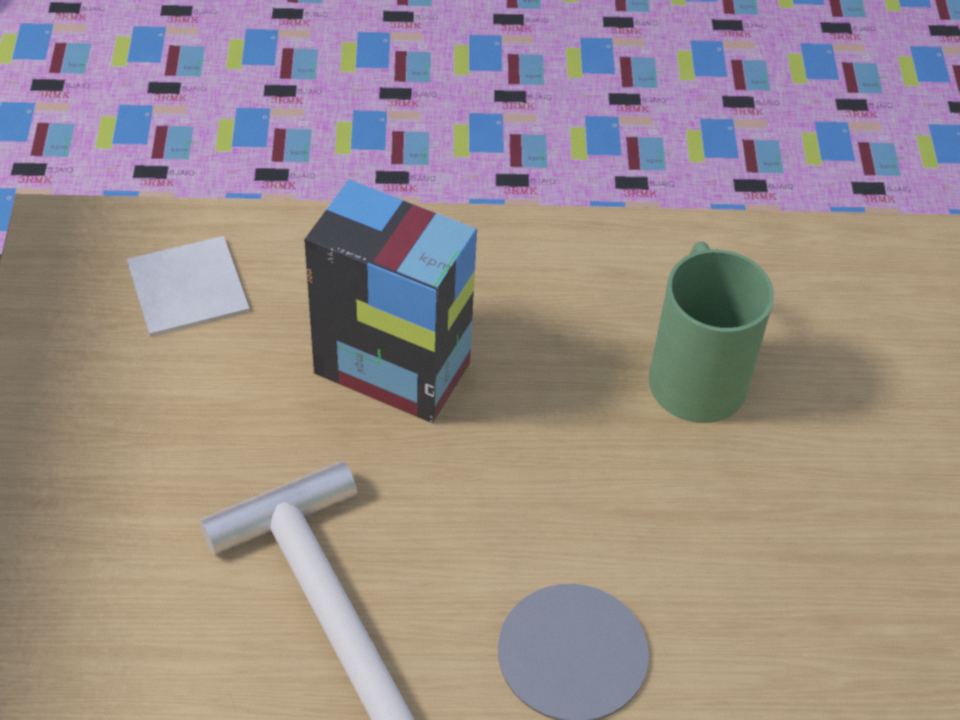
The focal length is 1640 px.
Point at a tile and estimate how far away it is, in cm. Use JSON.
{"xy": [187, 286], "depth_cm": 129.6}
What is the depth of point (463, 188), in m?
2.422
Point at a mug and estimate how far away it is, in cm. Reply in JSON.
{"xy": [705, 355], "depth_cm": 117.6}
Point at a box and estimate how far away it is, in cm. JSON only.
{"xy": [390, 299], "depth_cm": 113.7}
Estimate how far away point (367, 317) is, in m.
1.166
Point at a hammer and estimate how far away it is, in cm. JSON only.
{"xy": [314, 573], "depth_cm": 112.2}
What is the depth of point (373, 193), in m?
1.158
